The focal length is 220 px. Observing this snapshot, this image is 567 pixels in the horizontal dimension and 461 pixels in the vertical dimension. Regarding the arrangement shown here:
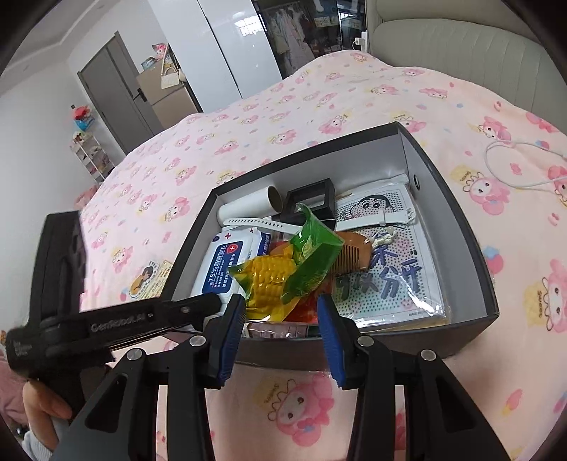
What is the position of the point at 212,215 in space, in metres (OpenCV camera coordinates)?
(-0.107, -0.042, 0.329)

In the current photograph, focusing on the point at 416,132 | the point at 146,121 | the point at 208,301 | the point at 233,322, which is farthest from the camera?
the point at 146,121

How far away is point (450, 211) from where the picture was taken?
0.125 metres

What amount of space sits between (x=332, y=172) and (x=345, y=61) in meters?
0.841

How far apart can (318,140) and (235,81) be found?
1.552 metres

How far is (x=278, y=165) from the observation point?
0.955 feet

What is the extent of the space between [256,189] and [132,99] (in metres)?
2.775

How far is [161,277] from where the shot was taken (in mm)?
364

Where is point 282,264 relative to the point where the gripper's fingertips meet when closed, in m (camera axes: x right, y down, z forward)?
(0.000, -0.017, 0.060)

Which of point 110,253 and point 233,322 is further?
point 110,253

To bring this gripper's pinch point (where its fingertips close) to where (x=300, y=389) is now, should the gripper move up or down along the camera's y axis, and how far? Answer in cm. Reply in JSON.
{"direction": "down", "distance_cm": 12.3}

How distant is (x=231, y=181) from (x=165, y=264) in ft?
0.686

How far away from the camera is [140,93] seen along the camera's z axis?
1.704 meters

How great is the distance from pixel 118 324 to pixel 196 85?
6.735ft

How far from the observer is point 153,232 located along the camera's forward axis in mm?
471

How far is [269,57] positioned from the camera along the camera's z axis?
1288 millimetres

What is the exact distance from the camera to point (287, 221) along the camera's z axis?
278 mm

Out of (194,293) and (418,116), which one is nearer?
(194,293)

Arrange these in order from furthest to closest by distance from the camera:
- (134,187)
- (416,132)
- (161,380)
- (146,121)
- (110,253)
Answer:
(146,121) > (134,187) > (110,253) > (416,132) > (161,380)

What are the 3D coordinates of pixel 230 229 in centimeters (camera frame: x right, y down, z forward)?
(-7.3, -1.8, 30.9)

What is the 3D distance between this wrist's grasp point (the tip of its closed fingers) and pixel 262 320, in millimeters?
58

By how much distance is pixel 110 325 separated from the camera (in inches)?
3.23

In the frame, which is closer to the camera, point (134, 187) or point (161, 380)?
point (161, 380)

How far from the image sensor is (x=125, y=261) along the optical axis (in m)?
0.443

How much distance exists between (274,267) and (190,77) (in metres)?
2.014

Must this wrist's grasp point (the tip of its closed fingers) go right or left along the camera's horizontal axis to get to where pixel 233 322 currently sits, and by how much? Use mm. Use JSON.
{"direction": "left", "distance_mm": 23}

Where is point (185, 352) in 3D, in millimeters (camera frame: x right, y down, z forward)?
(-35, 41, 68)
